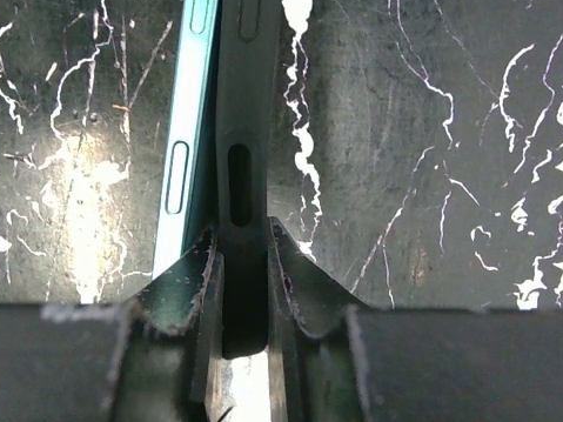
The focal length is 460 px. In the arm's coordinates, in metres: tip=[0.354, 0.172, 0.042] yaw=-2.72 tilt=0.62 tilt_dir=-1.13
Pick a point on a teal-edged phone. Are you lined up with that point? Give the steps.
Teal-edged phone: at (187, 104)
Going straight down, the gripper lands at: (244, 227)
Error right in the image ≈ -0.011 m
Error up in the image ≈ 0.044 m
Image right, in the arm's axes = (cos(yaw), sin(yaw)) = (cos(-2.72), sin(-2.72)) = (-0.912, -0.409)
Image up, in the arm's axes = (-sin(yaw), cos(yaw)) = (0.409, -0.912)
Move = error right · image right + error up · image up = -0.011 · (-0.912, -0.409) + 0.044 · (0.409, -0.912) = (0.028, -0.036) m
Target = tip + move = (0.354, 0.172) + (0.028, -0.036) = (0.382, 0.136) m
Length of the move = √(0.028² + (-0.036)²) = 0.046 m
Lined up (within 0.02 m)? 0.046 ≥ 0.02, so no
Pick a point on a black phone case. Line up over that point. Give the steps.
Black phone case: at (248, 57)
Going straight down, the gripper lands at: (244, 227)
Error right in the image ≈ 0.003 m
Error up in the image ≈ 0.055 m
Image right, in the arm's axes = (cos(yaw), sin(yaw)) = (cos(-2.72), sin(-2.72)) = (-0.912, -0.409)
Image up, in the arm's axes = (-sin(yaw), cos(yaw)) = (0.409, -0.912)
Move = error right · image right + error up · image up = 0.003 · (-0.912, -0.409) + 0.055 · (0.409, -0.912) = (0.020, -0.051) m
Target = tip + move = (0.354, 0.172) + (0.020, -0.051) = (0.374, 0.121) m
Length of the move = √(0.020² + (-0.051)²) = 0.055 m
Lined up before the move (within 0.02 m)? 0.055 ≥ 0.02, so no
